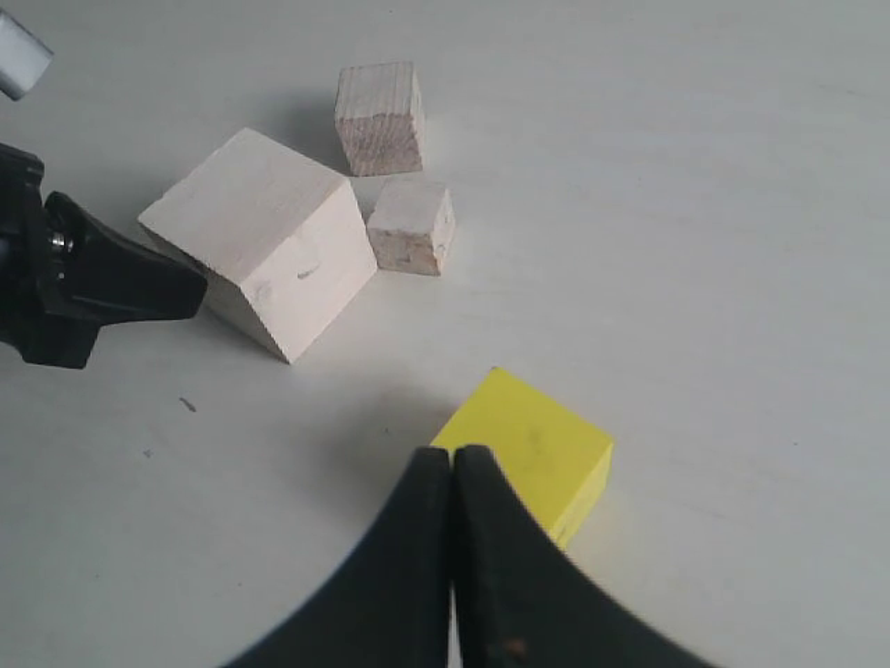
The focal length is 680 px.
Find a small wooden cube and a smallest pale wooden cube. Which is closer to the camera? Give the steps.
Small wooden cube: at (270, 221), depth ~ 34.3 cm
Smallest pale wooden cube: at (412, 226), depth ~ 38.1 cm
Comparison: 34.3 < 38.1
Closer: small wooden cube
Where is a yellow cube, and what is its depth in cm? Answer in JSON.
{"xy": [554, 458], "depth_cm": 27.5}
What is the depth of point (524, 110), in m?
0.474
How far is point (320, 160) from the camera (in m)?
0.476
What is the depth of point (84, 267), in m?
0.282
